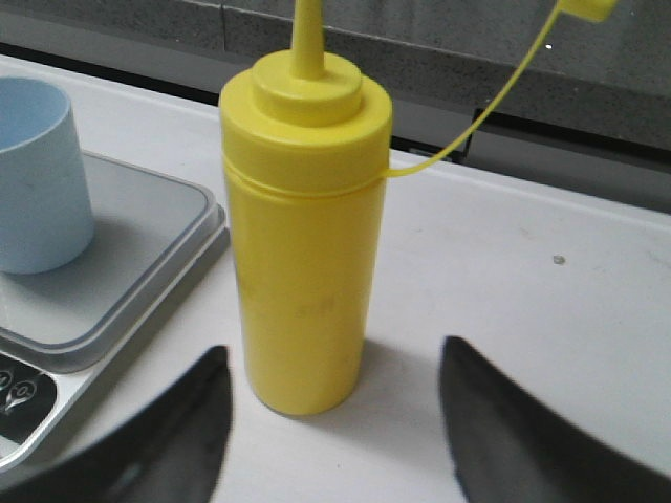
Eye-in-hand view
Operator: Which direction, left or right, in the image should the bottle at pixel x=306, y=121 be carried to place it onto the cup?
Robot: left
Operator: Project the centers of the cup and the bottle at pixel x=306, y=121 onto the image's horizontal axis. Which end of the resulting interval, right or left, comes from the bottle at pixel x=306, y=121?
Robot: right
